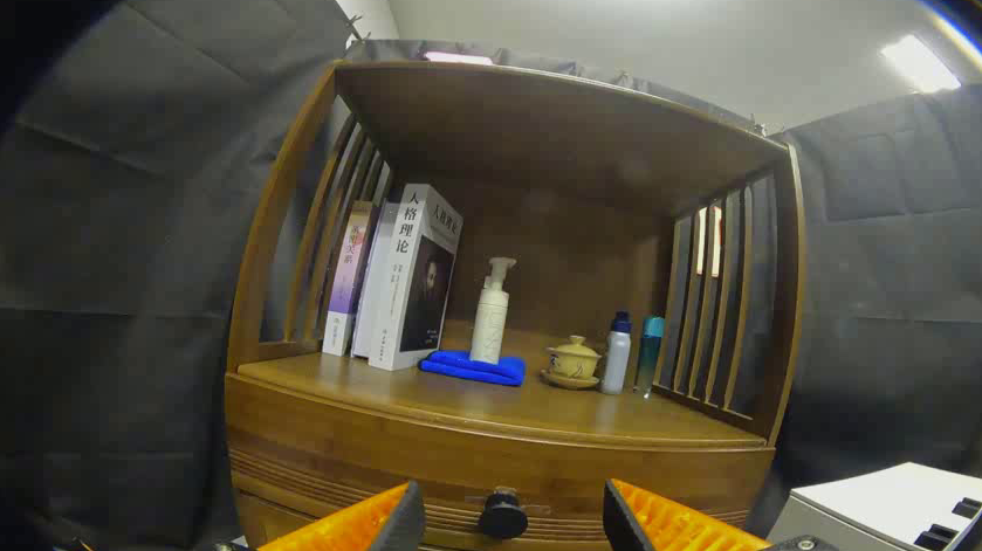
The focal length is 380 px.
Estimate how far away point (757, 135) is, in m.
0.318
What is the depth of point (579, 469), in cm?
27.7
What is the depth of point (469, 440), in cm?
27.2
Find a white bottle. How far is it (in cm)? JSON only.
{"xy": [494, 300], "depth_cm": 53.1}
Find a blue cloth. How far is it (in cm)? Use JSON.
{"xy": [452, 364], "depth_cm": 48.0}
